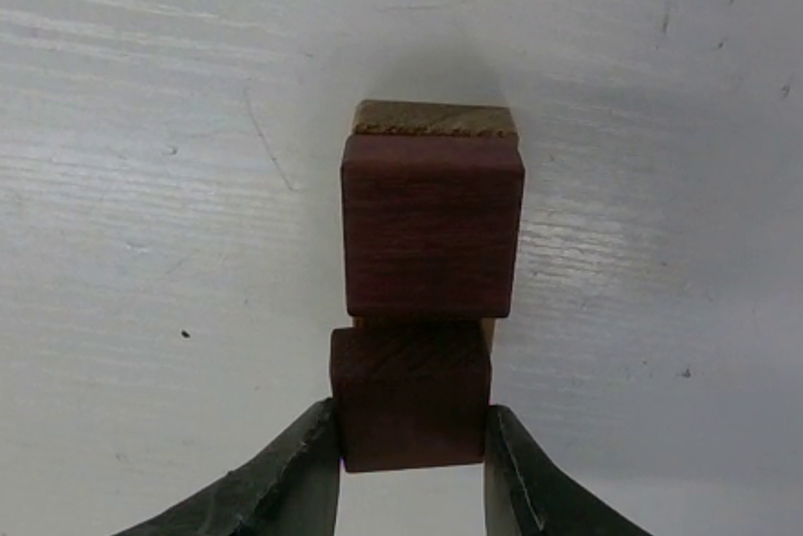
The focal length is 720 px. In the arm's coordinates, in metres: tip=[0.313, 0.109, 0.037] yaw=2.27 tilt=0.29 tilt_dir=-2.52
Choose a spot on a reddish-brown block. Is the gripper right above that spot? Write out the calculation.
Reddish-brown block: pixel (409, 384)
Where the gripper would land: (411, 420)
Gap right in the picture ≈ 0.000 m
Gap up in the picture ≈ 0.016 m
Picture right, in the arm's axes = (cos(yaw), sin(yaw)) = (cos(2.27), sin(2.27)) = (-0.644, 0.765)
Picture up, in the arm's axes = (-sin(yaw), cos(yaw)) = (-0.765, -0.644)
Move = gap right × picture right + gap up × picture up = 0.000 × (-0.644, 0.765) + 0.016 × (-0.765, -0.644) = (-0.012, -0.010) m
Target = tip + move = (0.313, 0.109) + (-0.012, -0.010) = (0.301, 0.099) m
Distance to move = √((-0.012)² + (-0.010)²) = 0.016 m
Lined up (within 0.02 m)? 0.016 < 0.02, so yes
